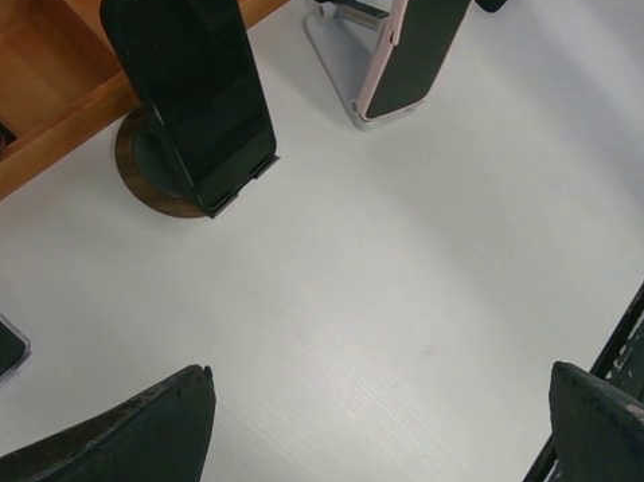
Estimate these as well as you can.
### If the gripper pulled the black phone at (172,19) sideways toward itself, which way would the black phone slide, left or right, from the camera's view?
right

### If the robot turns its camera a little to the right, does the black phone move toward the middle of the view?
no

